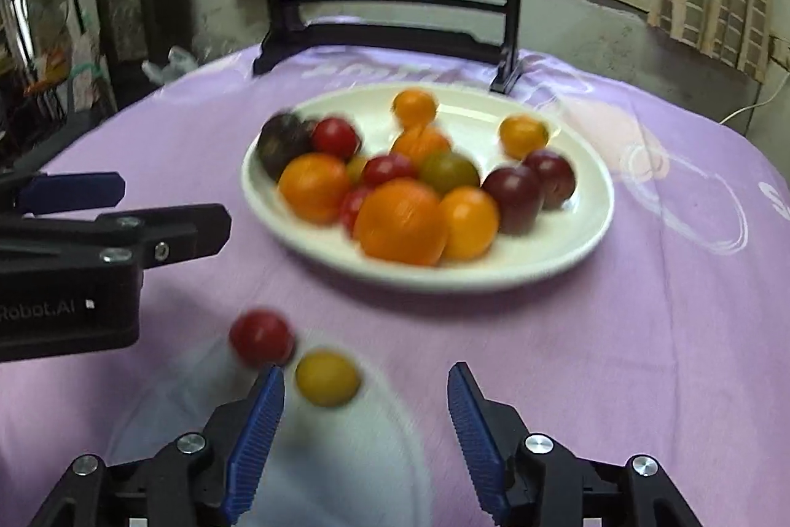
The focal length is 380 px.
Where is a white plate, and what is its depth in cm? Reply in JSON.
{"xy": [465, 110], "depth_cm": 32.0}
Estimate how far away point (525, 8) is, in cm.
76.9
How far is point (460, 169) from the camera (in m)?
0.211
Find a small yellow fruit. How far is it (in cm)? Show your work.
Position in the image: (328, 379)
Edge pixels: (304, 356), (349, 401)
Size in pixels = sqrt((349 - 304)**2 + (401 - 356)**2) = 64 px
Physical size ~ 2.8 cm
Distance = focal length * physical size / size in pixels = 380 * 2.8 / 64 = 16.6 cm
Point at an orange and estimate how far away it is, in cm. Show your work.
Position in the image: (400, 224)
Edge pixels: (359, 212), (447, 228)
Size in pixels = sqrt((447 - 359)**2 + (228 - 212)**2) = 89 px
Physical size ~ 4.2 cm
Distance = focal length * physical size / size in pixels = 380 * 4.2 / 89 = 17.9 cm
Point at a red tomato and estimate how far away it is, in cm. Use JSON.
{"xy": [260, 334], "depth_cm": 16.5}
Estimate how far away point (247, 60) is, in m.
0.513
